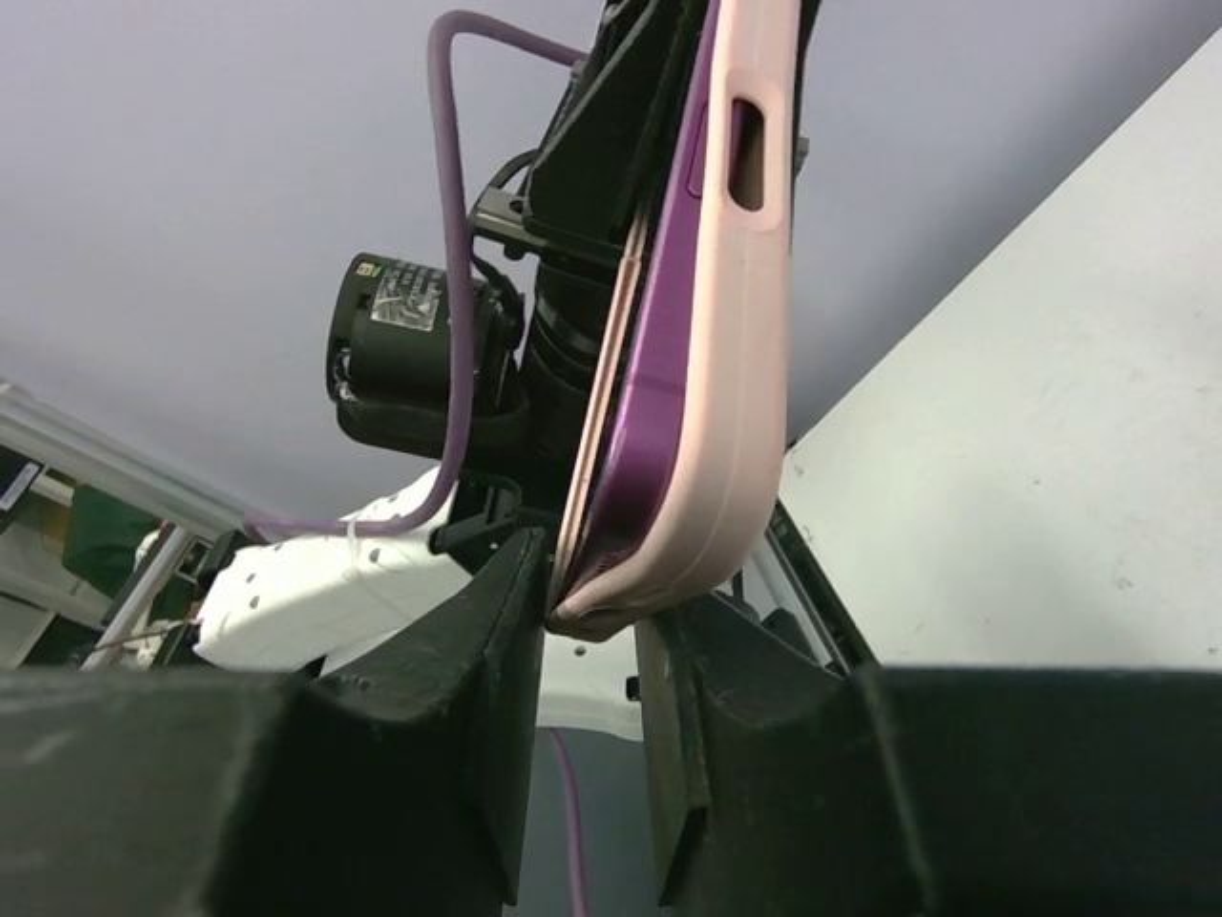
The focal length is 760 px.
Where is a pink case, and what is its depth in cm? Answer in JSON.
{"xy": [718, 501], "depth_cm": 7.5}
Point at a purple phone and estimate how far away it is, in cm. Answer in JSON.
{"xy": [638, 459], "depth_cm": 7.7}
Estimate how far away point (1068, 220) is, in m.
0.551
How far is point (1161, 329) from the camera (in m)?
0.450
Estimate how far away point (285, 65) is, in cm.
49.0
